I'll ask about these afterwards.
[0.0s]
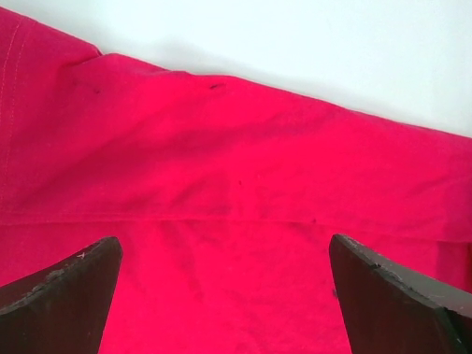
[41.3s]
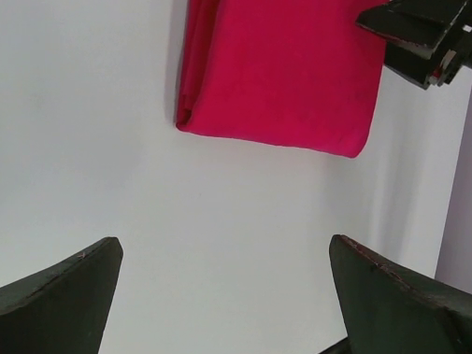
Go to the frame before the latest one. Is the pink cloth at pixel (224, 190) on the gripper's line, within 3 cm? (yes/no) no
